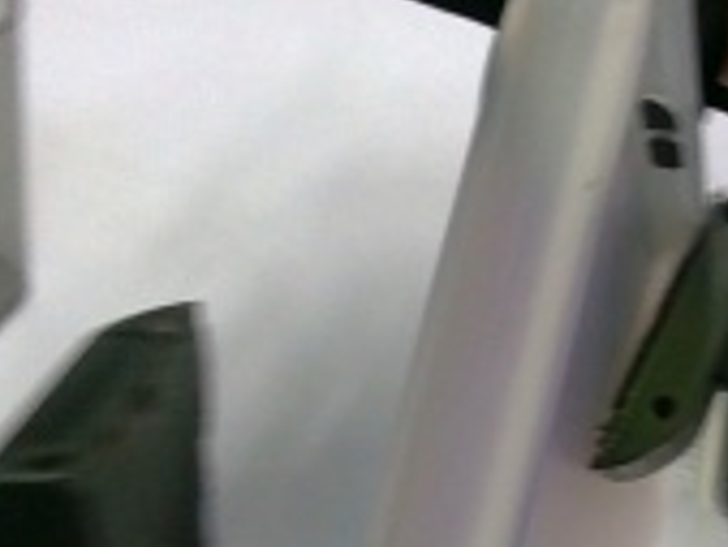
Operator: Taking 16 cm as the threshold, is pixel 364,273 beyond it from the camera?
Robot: yes
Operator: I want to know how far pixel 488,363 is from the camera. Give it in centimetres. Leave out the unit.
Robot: 8.6
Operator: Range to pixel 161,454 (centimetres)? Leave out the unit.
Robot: 8.4
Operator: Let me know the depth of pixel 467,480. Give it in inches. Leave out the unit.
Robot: 3.3
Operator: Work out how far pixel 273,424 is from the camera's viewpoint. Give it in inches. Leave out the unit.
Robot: 11.3
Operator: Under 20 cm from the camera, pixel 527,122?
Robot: yes
